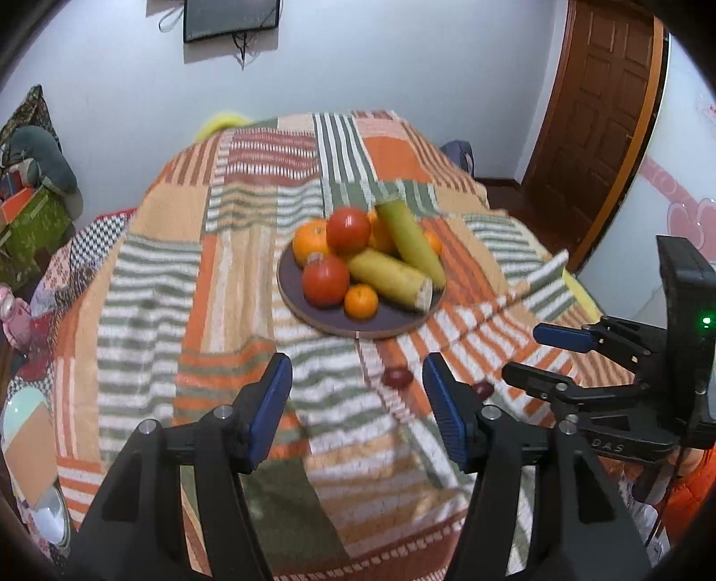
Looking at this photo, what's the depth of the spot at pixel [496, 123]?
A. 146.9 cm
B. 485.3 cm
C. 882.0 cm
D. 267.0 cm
A
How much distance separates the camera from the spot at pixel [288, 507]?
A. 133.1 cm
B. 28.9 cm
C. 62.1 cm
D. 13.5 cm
D
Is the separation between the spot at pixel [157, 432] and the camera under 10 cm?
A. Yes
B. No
A
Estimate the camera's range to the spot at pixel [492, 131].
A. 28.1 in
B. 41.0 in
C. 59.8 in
C
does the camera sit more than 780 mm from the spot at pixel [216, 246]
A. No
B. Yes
A
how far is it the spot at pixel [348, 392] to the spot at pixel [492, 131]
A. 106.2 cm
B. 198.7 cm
B
